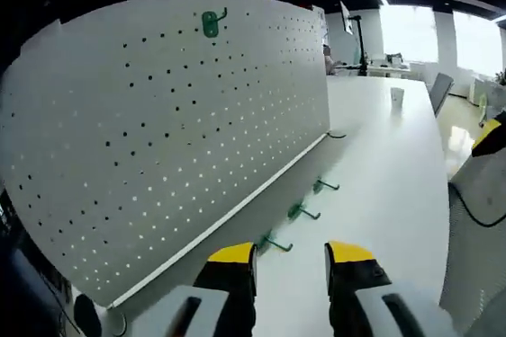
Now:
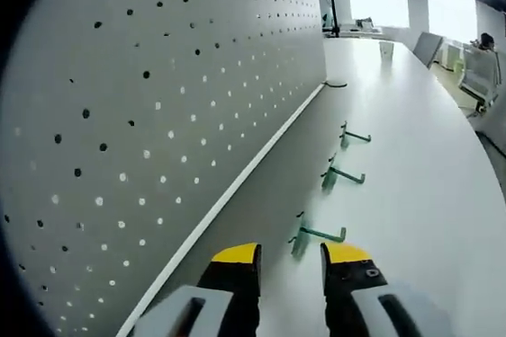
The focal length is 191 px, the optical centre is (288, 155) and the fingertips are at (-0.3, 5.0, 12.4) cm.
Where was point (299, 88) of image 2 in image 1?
[299, 139]
